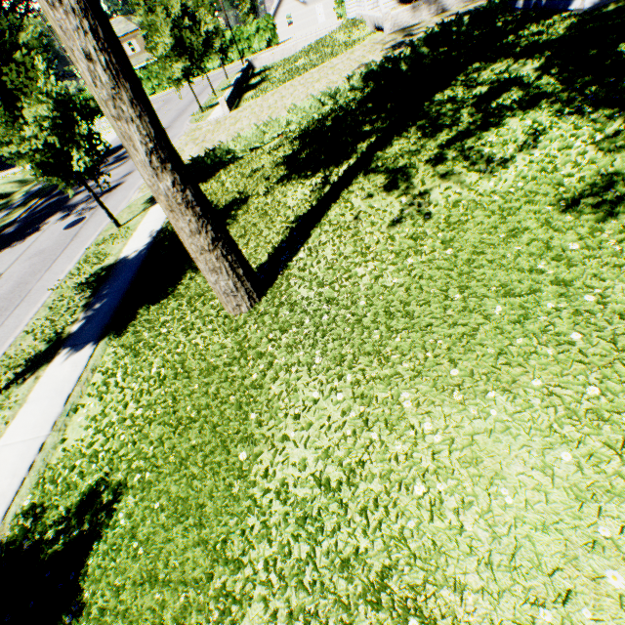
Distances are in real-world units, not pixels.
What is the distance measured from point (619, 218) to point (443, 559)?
4314 millimetres

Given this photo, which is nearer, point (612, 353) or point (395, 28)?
point (612, 353)

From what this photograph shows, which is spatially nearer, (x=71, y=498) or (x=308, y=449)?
(x=308, y=449)

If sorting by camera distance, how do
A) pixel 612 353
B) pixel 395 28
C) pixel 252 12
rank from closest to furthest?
pixel 612 353 → pixel 395 28 → pixel 252 12

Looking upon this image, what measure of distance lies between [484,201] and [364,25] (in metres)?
26.0

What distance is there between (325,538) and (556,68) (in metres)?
9.91

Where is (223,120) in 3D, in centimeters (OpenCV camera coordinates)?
(-574, -1233, 2008)

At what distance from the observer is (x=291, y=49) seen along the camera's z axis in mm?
33250

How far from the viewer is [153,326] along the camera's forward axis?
6.66m

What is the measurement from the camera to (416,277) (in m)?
4.52

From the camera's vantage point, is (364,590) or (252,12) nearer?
(364,590)

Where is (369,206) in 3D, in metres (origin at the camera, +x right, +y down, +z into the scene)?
(1.12, -2.08, 6.14)

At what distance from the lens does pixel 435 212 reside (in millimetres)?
5273

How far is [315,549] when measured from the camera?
2.88 meters

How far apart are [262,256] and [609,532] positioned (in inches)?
244

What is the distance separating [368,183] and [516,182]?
9.17 ft

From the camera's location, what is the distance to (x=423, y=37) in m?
11.1

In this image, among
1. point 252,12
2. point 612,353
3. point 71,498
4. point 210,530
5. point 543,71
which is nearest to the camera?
point 612,353

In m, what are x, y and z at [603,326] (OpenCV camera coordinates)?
(2.87, 0.14, 3.09)

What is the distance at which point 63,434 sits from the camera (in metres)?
5.42

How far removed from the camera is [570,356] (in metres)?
3.01

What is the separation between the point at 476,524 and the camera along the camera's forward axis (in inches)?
100

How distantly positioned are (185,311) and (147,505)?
369 cm
